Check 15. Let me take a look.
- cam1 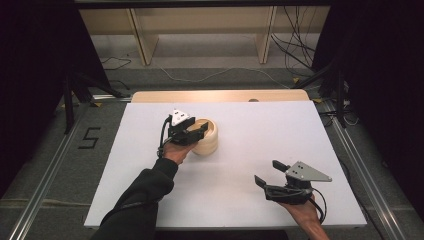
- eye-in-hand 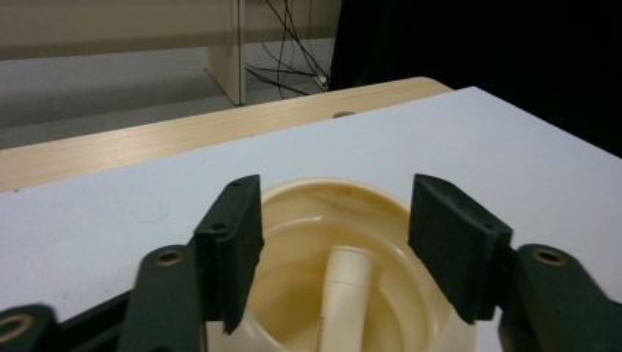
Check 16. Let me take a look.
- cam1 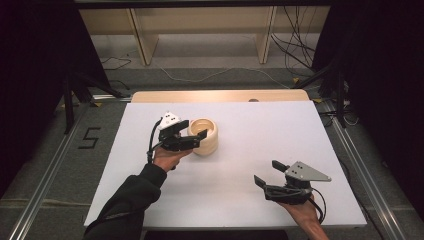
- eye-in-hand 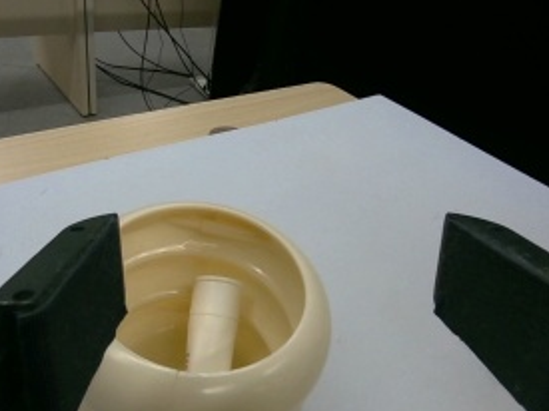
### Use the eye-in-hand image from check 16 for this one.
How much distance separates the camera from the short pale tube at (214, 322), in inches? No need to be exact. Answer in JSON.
{"result_in": 8}

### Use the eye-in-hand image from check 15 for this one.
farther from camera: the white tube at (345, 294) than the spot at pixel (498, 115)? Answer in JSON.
{"result": false}

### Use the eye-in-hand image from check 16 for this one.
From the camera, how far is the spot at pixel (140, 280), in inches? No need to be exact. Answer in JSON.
{"result_in": 8}

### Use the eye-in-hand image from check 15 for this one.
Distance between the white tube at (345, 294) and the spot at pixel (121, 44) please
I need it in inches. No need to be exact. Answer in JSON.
{"result_in": 63}

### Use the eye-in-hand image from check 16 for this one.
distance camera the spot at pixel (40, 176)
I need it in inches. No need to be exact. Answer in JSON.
{"result_in": 13}

